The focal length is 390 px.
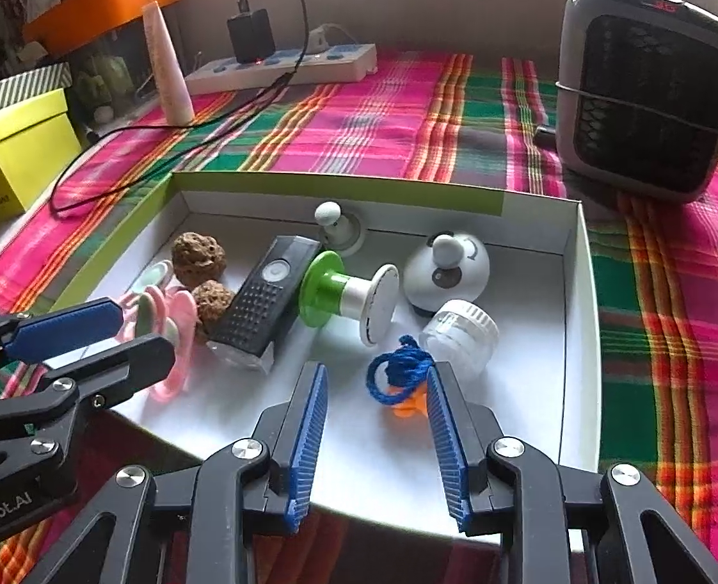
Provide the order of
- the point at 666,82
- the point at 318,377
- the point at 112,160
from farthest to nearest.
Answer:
the point at 112,160, the point at 666,82, the point at 318,377

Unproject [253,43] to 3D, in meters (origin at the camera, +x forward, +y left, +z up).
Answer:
(0.402, 0.133, 0.302)

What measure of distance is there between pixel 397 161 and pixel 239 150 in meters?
0.136

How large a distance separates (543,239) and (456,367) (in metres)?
0.087

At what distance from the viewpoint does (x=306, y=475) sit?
82 millimetres

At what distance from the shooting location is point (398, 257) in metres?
0.196

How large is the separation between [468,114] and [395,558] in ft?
1.040

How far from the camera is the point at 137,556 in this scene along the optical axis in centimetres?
5.0

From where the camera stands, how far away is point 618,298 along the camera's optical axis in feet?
0.537

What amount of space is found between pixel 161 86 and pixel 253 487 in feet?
1.373

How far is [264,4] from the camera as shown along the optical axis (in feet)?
1.542

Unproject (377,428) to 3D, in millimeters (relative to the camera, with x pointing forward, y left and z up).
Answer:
(143, -7, -51)

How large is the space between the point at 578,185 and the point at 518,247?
83 mm

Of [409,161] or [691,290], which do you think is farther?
[409,161]

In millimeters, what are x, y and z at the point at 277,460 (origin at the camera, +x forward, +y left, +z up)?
(78, 18, -36)

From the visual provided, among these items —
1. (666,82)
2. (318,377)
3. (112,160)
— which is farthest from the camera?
(112,160)

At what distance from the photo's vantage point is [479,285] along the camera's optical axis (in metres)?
0.157

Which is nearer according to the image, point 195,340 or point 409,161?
point 195,340

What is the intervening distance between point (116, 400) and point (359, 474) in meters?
0.088

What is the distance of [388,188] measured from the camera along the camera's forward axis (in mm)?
188

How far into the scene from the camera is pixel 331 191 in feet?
0.659

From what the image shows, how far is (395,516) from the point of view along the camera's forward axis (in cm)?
12.0
